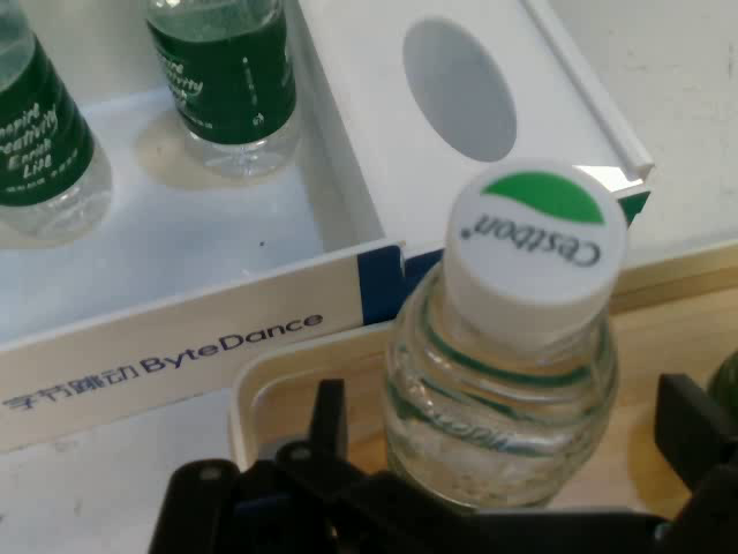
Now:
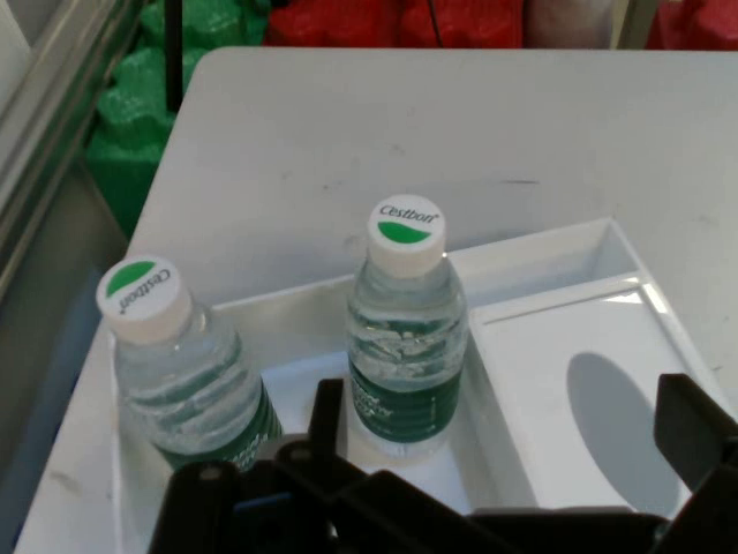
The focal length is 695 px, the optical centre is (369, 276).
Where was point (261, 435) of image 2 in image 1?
[44, 110]
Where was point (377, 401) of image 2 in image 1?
[182, 69]
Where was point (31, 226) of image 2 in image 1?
out of view
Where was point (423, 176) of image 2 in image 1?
out of view
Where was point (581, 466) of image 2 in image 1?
[410, 121]
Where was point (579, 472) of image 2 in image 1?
[407, 127]
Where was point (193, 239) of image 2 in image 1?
out of view
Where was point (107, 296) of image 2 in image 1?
out of view
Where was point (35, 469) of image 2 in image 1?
out of view
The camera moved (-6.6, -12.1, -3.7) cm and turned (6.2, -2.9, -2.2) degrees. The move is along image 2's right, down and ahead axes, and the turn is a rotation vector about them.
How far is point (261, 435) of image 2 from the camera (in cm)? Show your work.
Same point in image 1: (44, 110)
Lens distortion: small
Corrected for the turn = (44, 110) rotated by (-6.2, 2.9, 2.2) degrees = (97, 179)
Parallax in y = 179 - 435 = -256 px
Pixels from centre = 179 - 276 = -97 px
Depth = (focal length * move down - pixels from centre * move ahead) / parallax = (695 * (-12.1) - (-97) * (-3.7)) / (-256) = (-8409.5 - 358.9) / (-256) = -8768.4 / (-256) = 34.3 cm
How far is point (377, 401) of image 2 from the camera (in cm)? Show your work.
Same point in image 1: (182, 69)
Lens distortion: small
Corrected for the turn = (182, 69) rotated by (-6.2, 2.9, 2.2) degrees = (230, 145)
Parallax in y = 145 - 401 = -256 px
Pixels from centre = 145 - 276 = -131 px
Depth = (focal length * move down - pixels from centre * move ahead) / parallax = (695 * (-12.1) - (-131) * (-3.7)) / (-256) = (-8409.5 - 484.7) / (-256) = -8894.2 / (-256) = 34.7 cm
